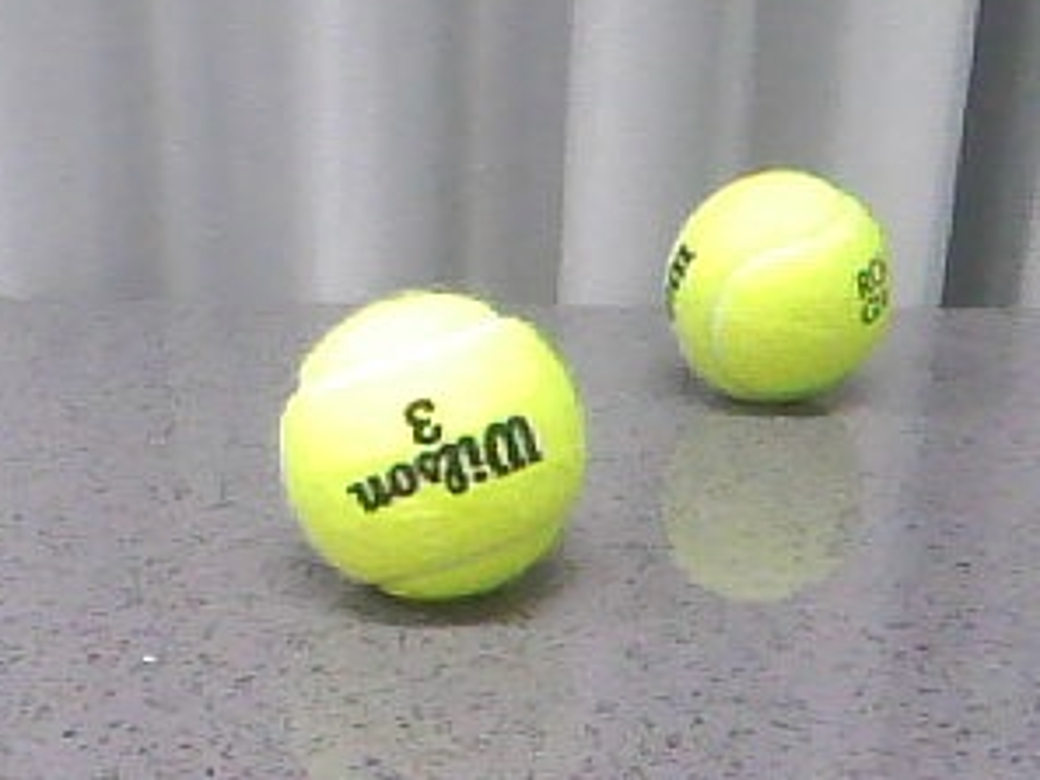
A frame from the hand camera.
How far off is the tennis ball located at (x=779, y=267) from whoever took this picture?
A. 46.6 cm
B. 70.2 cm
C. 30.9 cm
A.
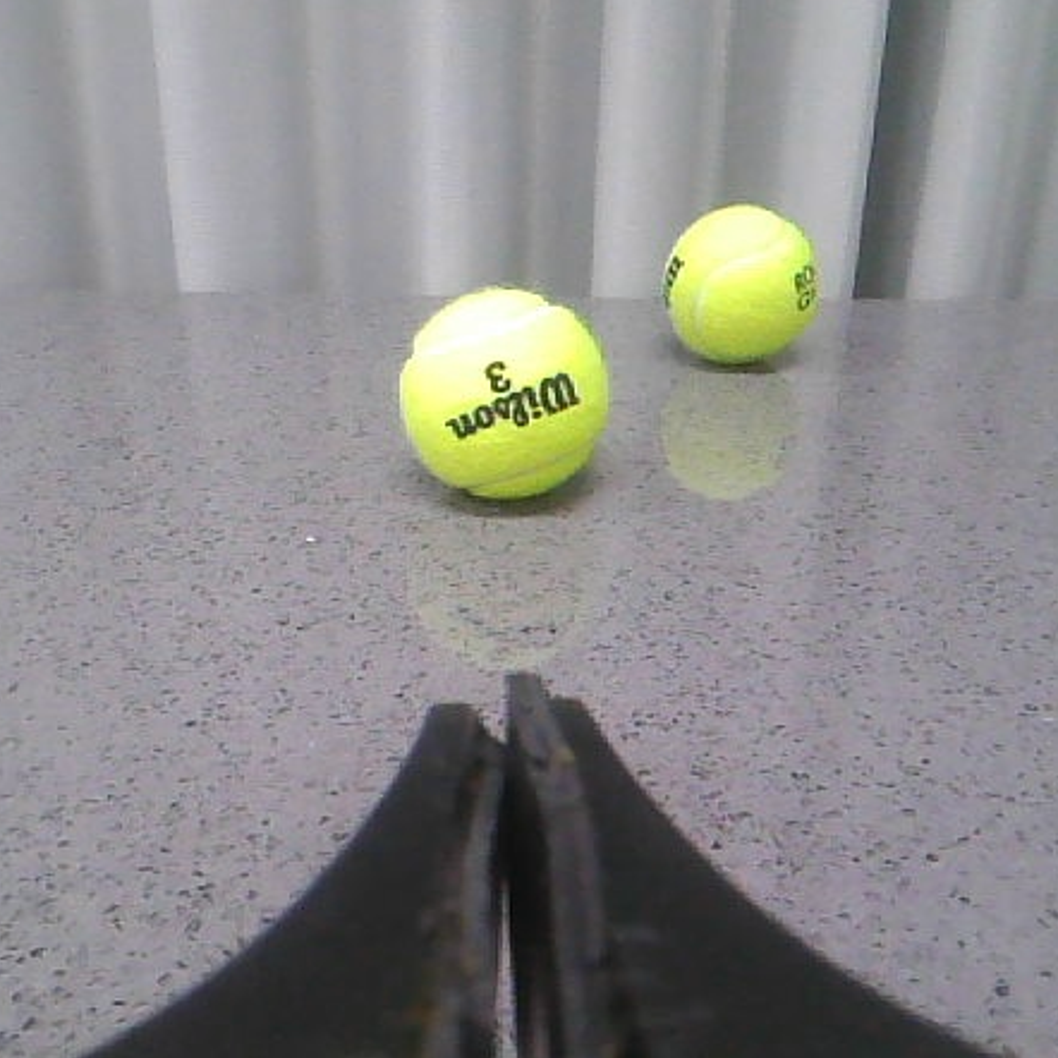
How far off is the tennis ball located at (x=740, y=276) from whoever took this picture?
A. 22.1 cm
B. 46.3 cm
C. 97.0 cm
B.
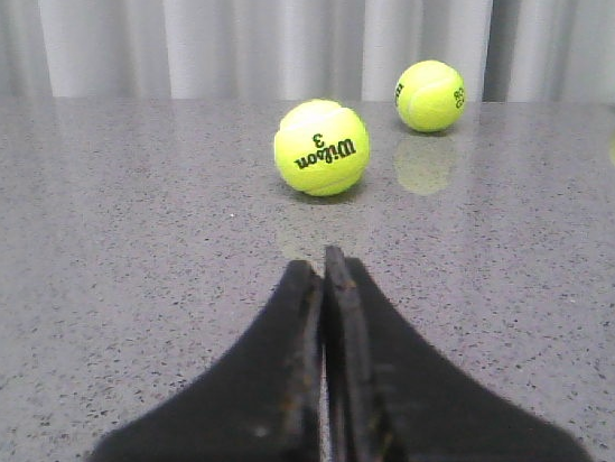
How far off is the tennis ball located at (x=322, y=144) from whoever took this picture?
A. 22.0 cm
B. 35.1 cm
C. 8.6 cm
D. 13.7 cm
B.
